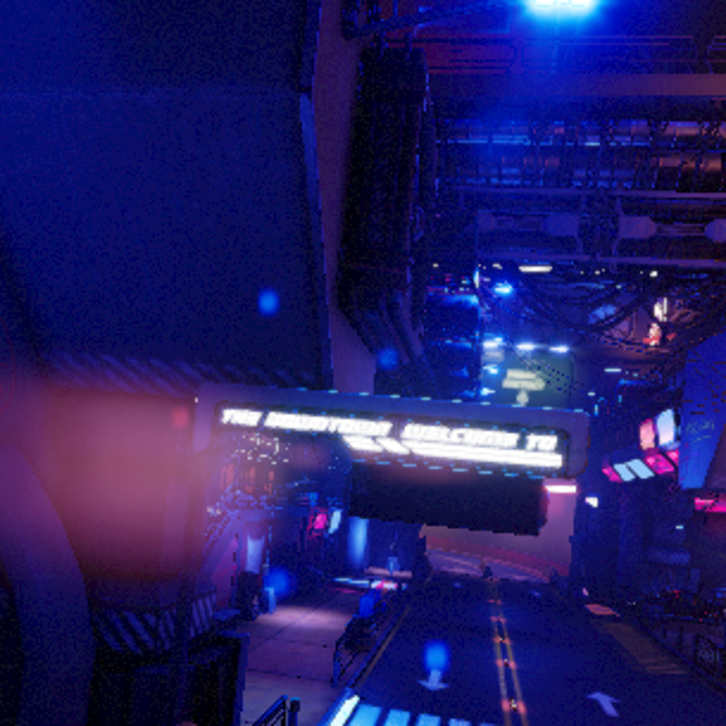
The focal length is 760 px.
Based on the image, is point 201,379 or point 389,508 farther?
point 201,379

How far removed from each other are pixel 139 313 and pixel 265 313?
6.76 feet

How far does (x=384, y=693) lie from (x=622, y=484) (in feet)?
130

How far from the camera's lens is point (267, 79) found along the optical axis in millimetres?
9724

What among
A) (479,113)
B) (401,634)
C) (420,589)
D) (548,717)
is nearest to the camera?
(548,717)

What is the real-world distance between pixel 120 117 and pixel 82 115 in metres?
0.53

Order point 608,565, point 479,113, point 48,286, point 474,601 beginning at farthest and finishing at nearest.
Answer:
point 608,565 → point 474,601 → point 479,113 → point 48,286

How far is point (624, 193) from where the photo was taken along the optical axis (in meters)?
25.6

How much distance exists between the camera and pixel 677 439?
34588mm

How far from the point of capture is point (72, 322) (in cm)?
1226

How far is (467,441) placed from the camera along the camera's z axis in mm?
10068

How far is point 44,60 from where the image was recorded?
10.2m

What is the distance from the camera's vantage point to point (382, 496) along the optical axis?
10042mm

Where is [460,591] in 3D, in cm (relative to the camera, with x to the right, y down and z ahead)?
(653, 1564, 5013)

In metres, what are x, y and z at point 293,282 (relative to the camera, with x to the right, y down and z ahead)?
(-1.01, -1.09, 11.13)

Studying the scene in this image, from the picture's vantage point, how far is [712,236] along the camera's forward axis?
25.0m

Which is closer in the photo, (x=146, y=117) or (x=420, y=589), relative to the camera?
(x=146, y=117)

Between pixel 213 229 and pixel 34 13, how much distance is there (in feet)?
11.4

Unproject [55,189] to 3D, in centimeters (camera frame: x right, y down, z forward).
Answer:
(-433, -237, 1095)

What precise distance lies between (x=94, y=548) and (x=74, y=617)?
6.91ft

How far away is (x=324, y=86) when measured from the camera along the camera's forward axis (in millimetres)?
10203

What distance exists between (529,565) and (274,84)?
7132 cm

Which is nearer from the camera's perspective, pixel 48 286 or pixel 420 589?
pixel 48 286
